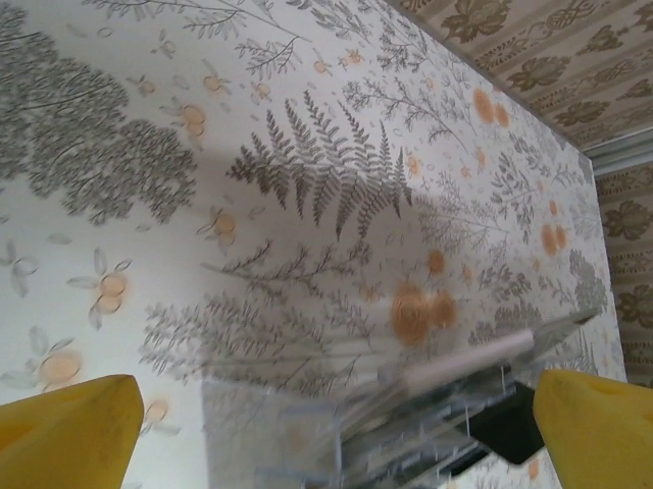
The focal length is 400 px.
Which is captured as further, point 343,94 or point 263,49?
point 343,94

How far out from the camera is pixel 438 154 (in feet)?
1.163

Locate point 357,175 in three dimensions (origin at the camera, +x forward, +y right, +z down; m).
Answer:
(0.282, 0.020, -0.049)

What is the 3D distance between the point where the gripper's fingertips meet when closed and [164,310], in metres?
0.118

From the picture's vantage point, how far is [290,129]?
250mm

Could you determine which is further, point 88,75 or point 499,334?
point 499,334

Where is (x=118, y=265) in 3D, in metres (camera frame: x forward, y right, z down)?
(0.174, -0.093, 0.009)

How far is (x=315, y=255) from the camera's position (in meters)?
0.245

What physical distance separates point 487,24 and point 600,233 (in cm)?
38.2

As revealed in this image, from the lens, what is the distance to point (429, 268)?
12.44 inches

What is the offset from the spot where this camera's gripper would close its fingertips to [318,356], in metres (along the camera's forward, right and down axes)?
(0.139, -0.008, 0.031)

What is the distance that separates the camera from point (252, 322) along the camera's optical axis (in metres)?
0.210

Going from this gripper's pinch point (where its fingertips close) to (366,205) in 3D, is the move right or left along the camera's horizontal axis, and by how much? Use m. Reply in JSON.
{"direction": "right", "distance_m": 0.024}

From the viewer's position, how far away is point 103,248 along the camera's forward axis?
17.1 cm

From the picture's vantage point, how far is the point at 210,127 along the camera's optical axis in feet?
0.703

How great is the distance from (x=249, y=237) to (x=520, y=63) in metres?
0.436

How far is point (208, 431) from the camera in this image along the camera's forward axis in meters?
0.186

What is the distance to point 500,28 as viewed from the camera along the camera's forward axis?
424 millimetres

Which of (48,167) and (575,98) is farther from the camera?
(575,98)

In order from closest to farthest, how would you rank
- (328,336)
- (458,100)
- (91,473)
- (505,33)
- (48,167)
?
(91,473) → (48,167) → (328,336) → (458,100) → (505,33)

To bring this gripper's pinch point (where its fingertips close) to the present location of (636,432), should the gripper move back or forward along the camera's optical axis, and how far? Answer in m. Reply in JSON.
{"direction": "back", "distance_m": 0.030}

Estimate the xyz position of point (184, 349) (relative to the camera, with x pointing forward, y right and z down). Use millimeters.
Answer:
(185, -68, 49)

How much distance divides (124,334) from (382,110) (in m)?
0.241

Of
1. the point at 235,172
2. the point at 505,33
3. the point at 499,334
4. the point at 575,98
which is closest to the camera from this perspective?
the point at 235,172

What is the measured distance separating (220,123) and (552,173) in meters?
0.470

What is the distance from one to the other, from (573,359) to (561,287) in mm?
84

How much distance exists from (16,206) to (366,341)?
0.197m
